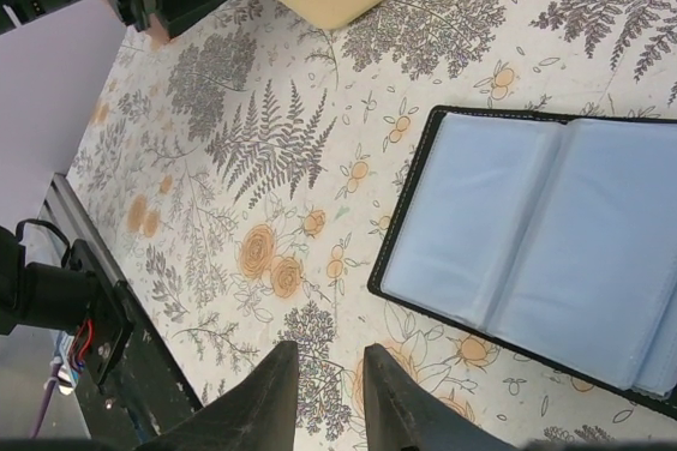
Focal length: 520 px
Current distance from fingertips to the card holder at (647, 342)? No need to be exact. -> 11 centimeters
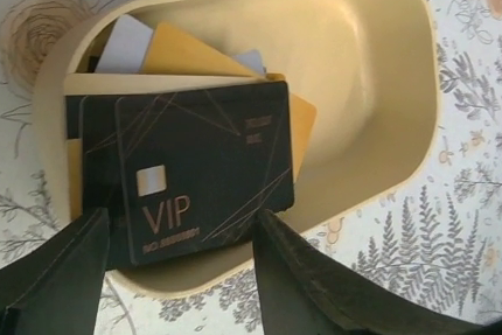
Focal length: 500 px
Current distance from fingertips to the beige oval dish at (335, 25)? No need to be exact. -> 16 centimeters
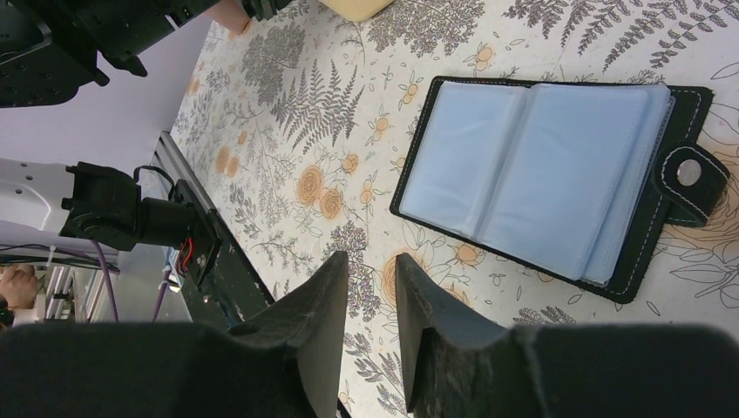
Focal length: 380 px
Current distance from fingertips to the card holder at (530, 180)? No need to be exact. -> 11 centimeters
